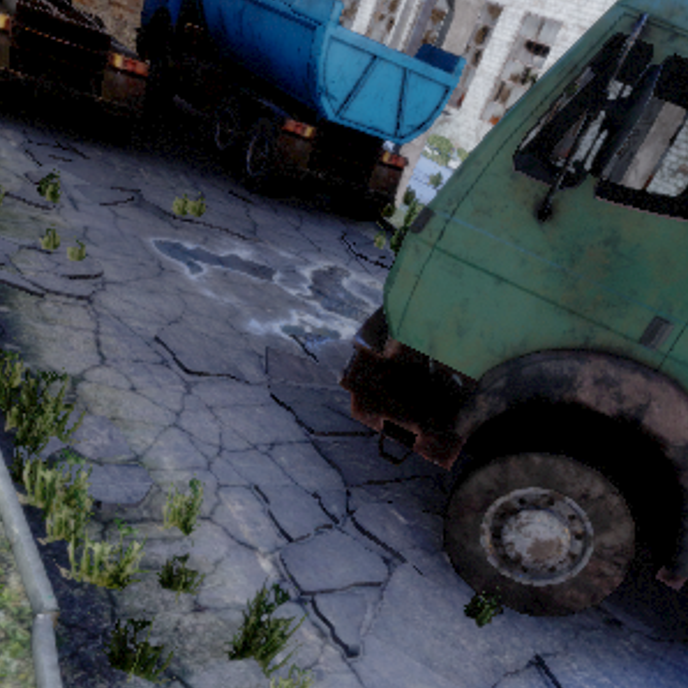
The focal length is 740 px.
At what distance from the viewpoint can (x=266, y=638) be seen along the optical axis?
3.71 metres

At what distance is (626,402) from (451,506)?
1.35m

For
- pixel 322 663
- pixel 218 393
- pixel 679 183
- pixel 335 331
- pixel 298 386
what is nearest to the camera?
pixel 322 663

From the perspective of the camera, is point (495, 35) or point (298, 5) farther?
point (495, 35)

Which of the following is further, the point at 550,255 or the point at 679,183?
the point at 679,183

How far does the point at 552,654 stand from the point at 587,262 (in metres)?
2.54

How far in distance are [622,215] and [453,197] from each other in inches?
36.6

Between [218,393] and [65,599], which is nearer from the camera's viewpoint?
[65,599]

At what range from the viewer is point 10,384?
16.8 feet

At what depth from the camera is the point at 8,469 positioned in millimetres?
4451

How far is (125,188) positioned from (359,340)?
288 inches

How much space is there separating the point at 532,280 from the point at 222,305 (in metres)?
4.66

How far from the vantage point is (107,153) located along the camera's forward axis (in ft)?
40.8

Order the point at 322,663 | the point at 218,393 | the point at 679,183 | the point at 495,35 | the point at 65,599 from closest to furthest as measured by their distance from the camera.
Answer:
the point at 65,599
the point at 322,663
the point at 218,393
the point at 679,183
the point at 495,35

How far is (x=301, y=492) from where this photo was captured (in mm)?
5466

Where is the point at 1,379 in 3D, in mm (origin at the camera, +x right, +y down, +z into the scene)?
(-2378, 265, 5010)

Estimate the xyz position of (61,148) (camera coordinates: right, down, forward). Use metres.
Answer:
(-4.36, -2.86, 11.83)

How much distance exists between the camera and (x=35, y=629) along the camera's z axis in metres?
3.25

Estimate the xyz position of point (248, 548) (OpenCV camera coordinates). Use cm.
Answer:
(-63, 135, 466)

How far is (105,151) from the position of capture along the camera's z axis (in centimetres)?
1276

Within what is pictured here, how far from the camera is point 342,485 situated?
588cm

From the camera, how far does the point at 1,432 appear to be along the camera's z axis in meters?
4.77

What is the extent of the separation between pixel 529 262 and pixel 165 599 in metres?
2.87
